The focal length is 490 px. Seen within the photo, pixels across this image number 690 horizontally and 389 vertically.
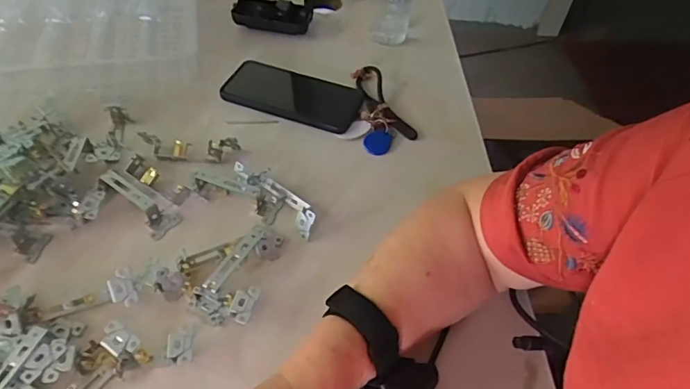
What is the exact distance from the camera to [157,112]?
0.569 meters

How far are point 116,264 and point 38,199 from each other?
104 millimetres

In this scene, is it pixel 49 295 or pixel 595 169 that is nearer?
pixel 595 169

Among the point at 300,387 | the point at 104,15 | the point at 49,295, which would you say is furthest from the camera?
the point at 104,15

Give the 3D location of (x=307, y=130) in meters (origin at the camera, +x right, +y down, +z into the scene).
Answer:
(-0.045, -0.076, 0.579)

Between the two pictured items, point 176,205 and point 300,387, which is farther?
point 176,205

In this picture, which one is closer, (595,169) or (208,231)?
(595,169)

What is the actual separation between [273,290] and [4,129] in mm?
371

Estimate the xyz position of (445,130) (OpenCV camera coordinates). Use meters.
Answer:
(0.123, -0.079, 0.598)

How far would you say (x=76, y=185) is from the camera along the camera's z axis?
50.0 cm

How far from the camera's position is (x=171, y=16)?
622 millimetres

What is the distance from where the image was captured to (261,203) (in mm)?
501

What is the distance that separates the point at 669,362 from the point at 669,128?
0.127m

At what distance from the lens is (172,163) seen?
53.1cm

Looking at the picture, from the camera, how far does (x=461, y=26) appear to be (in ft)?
7.415

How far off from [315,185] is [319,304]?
14.2 centimetres

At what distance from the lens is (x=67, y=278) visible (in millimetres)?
441

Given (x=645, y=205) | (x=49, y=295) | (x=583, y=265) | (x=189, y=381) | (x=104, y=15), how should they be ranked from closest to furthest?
(x=645, y=205), (x=583, y=265), (x=189, y=381), (x=49, y=295), (x=104, y=15)

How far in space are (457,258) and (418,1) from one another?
57.5cm

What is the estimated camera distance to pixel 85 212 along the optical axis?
0.459 m

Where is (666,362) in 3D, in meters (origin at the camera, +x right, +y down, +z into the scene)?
(0.166, 0.087, 0.251)

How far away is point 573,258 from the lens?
331 millimetres

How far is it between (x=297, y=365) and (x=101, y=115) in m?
0.415
